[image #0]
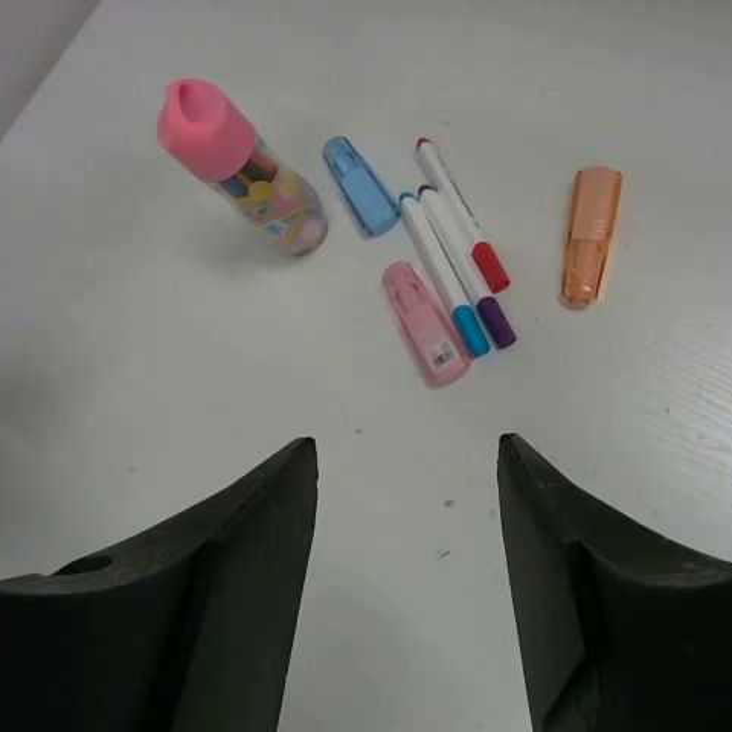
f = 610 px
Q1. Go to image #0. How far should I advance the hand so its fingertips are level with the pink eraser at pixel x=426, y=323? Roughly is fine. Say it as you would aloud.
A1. seventeen centimetres

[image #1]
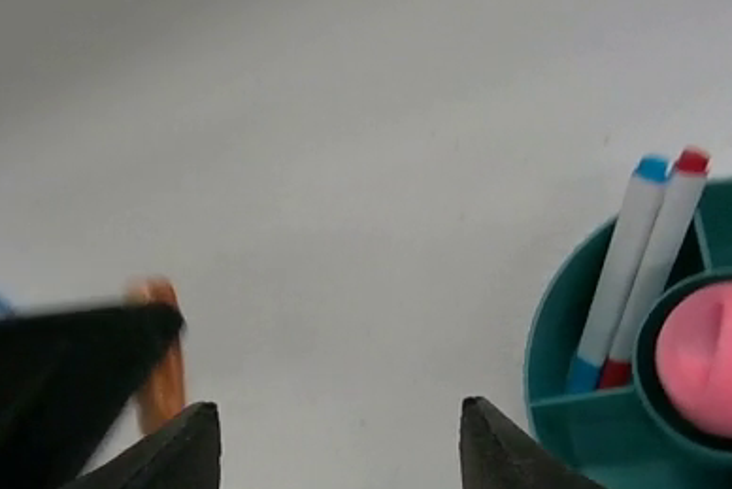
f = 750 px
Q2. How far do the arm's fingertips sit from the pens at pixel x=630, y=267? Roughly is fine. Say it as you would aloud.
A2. eighteen centimetres

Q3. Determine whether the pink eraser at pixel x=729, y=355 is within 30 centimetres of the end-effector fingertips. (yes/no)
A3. yes

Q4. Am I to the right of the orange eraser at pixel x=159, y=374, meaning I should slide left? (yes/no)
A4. yes

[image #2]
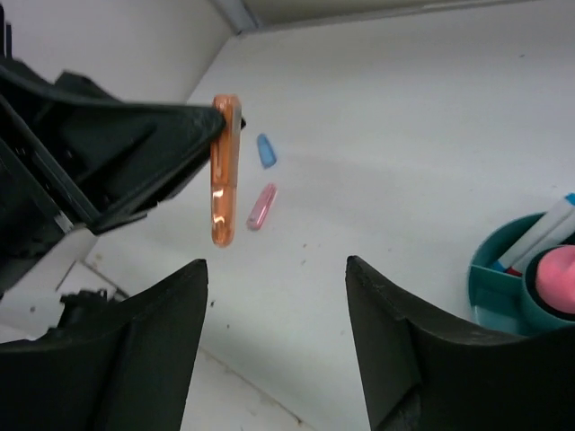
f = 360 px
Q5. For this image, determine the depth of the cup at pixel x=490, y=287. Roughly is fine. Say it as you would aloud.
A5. thirty-five centimetres

